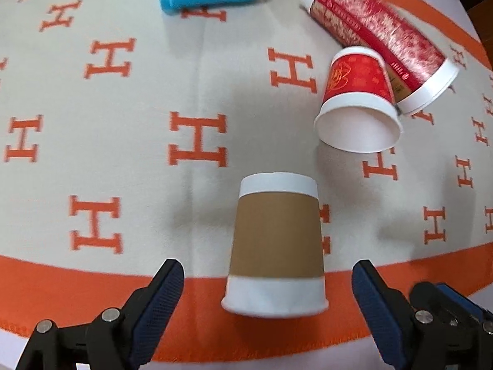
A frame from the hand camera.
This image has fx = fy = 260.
### Looking at the picture, what's the actual width of the brown cup near (x=276, y=268)?
1: 11 centimeters 2: 6 centimeters
2

### As seen in the photo, which lies farther from the camera: the brown cup near (x=276, y=268) or the red paper cup near (x=357, y=120)?
1: the red paper cup 2: the brown cup
1

### What's the overall length of the brown cup near (x=276, y=268)?
1: 13 centimeters 2: 9 centimeters 3: 18 centimeters
2

